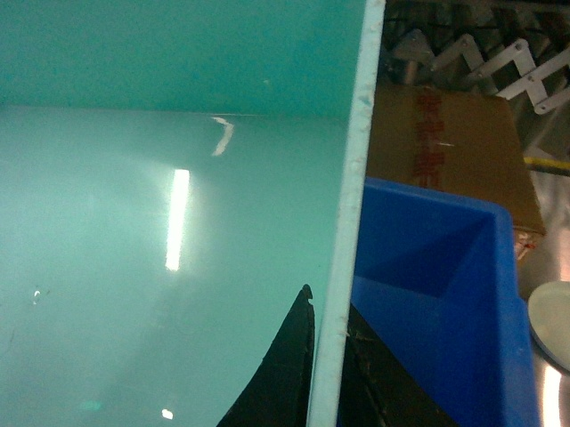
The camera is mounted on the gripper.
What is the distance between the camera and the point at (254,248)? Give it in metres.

The camera is separated from the point at (254,248) by 0.164 metres.

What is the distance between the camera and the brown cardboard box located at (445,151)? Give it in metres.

The camera is separated from the brown cardboard box located at (445,151) by 0.753 metres.

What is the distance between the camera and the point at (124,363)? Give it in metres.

The camera is separated from the point at (124,363) by 0.165 metres.

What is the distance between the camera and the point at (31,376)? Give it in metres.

The camera is separated from the point at (31,376) by 0.170 metres.

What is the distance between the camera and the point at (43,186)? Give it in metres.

The camera is separated from the point at (43,186) by 0.192 metres.

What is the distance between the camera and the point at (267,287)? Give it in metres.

The camera is separated from the point at (267,287) by 0.159 metres.

